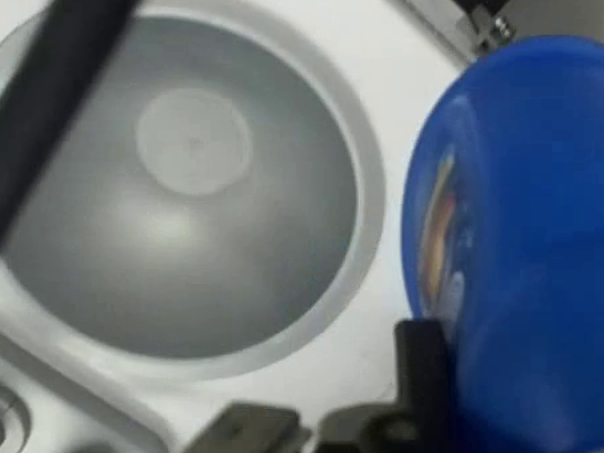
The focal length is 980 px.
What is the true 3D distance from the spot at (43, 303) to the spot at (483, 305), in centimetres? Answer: roughly 28.7 cm
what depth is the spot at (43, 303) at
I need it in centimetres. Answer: roughly 39.6 cm
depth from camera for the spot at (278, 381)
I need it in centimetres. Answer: roughly 41.1 cm
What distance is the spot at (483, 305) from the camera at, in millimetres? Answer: roughly 140 mm
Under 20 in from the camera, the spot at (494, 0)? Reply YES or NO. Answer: NO
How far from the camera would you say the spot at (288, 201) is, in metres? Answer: roughly 0.394 m
